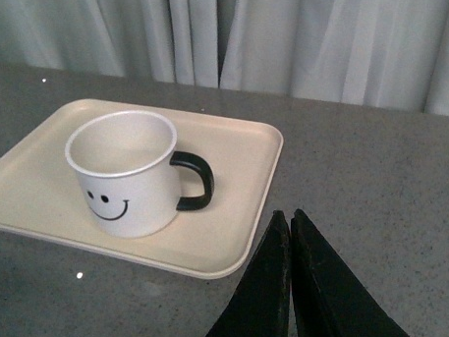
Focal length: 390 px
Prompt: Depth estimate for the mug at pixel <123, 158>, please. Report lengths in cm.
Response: 38.4 centimetres

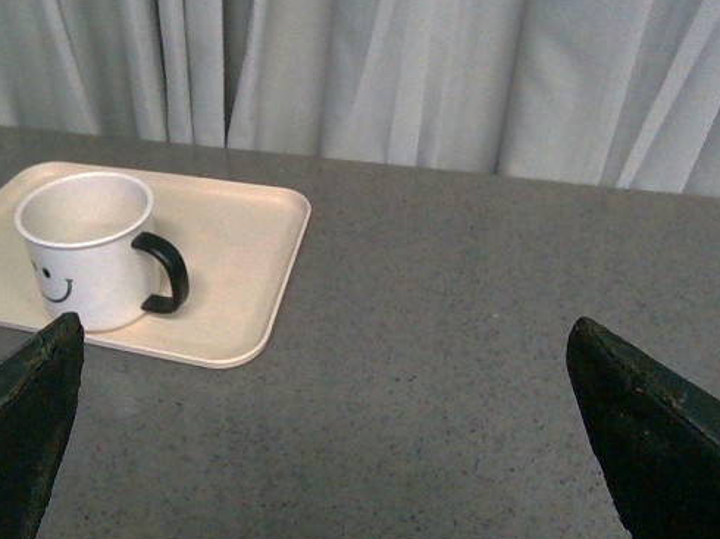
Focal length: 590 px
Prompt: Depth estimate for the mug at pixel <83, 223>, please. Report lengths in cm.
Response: 45.3 centimetres

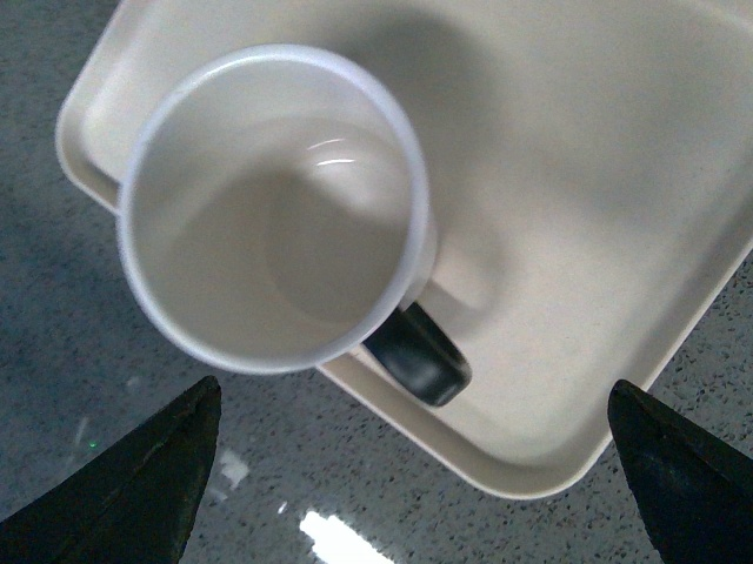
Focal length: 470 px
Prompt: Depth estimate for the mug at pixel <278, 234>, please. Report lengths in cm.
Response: 21.9 centimetres

